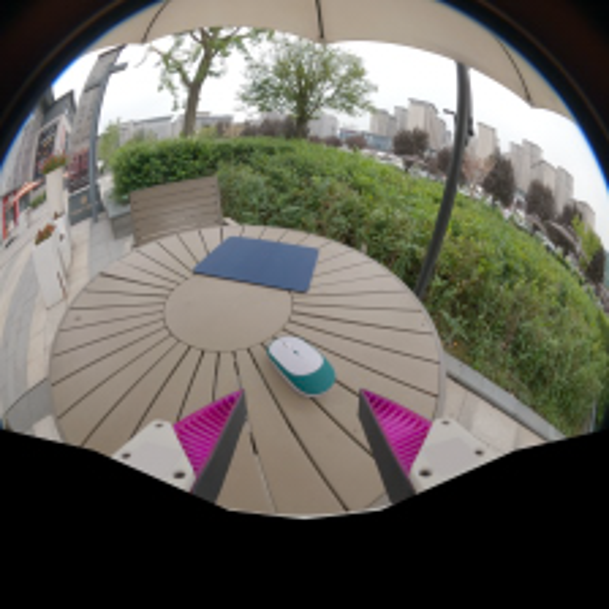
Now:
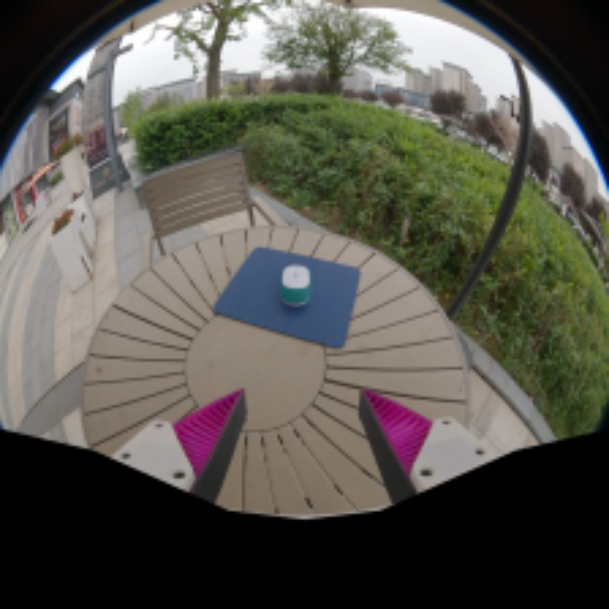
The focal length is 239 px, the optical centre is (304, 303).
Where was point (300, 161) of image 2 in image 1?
[265, 199]
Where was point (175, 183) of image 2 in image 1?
[157, 198]
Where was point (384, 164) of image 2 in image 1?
[342, 197]
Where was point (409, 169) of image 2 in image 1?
[365, 200]
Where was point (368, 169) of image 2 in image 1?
[328, 203]
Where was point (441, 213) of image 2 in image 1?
[396, 234]
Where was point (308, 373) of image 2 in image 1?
[278, 308]
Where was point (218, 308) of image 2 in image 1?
[197, 269]
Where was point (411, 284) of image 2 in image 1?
[365, 259]
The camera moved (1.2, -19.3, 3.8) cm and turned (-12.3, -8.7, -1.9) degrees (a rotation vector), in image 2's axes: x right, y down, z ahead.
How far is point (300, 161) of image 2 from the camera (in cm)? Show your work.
In image 1: (265, 199)
Lens distortion: too large to triangulate
Depth ≈ 204.1 cm
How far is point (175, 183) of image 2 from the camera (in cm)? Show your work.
In image 1: (157, 198)
Lens distortion: too large to triangulate
Depth ≈ 80.9 cm
